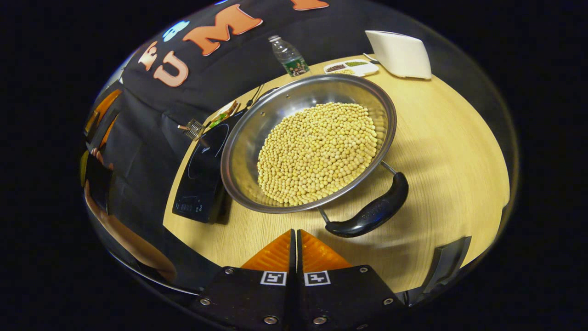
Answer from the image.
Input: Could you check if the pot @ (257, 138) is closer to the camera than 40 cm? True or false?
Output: true
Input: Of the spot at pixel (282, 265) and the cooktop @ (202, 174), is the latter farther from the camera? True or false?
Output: true
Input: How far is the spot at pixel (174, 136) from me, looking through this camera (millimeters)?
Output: 792 mm
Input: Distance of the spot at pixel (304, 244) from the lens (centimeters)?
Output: 10.6 cm
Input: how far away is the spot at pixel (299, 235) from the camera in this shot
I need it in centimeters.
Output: 11.9 cm
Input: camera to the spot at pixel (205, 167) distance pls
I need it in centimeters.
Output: 29.3 cm
